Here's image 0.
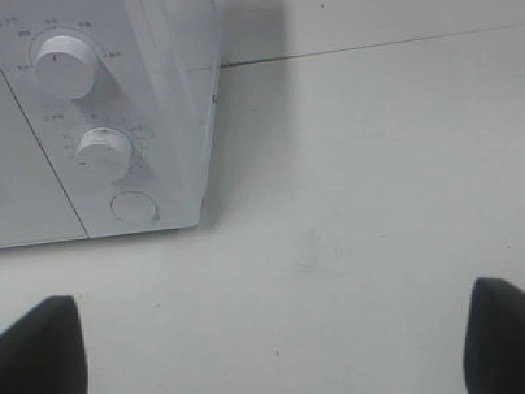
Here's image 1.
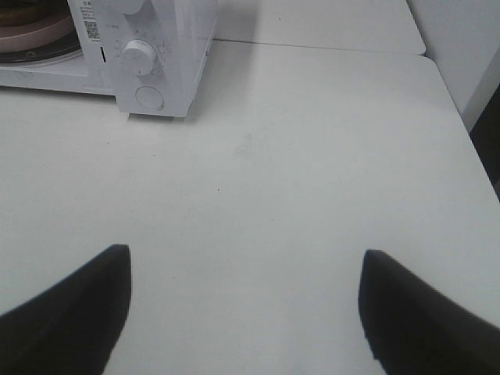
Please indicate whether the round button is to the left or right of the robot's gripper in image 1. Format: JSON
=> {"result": "left"}
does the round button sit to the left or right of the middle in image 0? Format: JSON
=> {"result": "left"}
